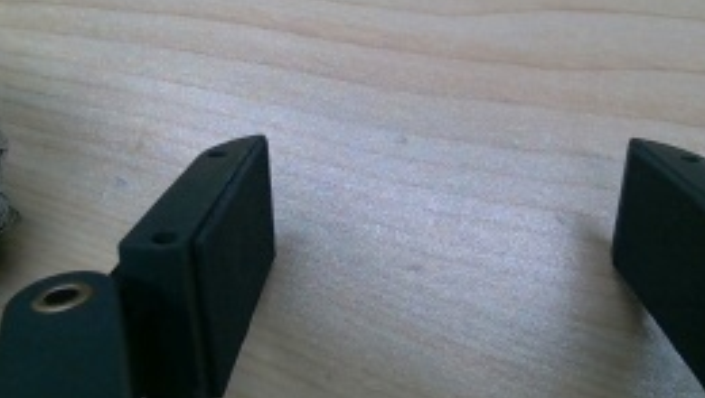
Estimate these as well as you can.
far object the point at (172,383) vs the point at (6,261): The point at (6,261)
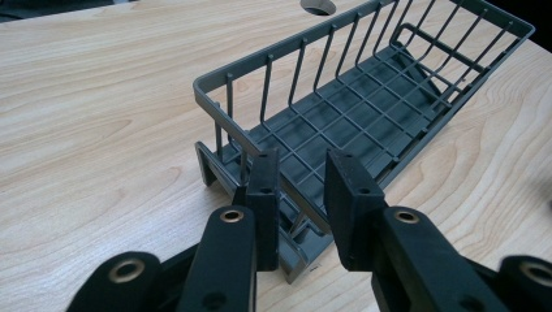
far object the point at (460,18) vs the point at (64,189): The point at (460,18)
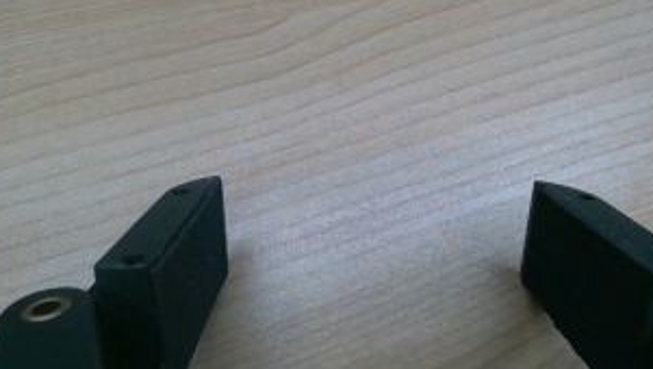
far object the point at (3,252) vs the point at (146,74): The point at (146,74)
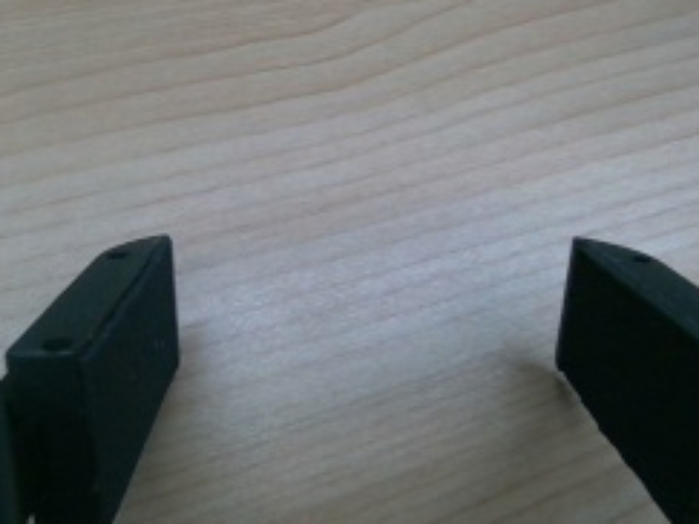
far object the point at (536,24) vs the point at (369,303): The point at (536,24)
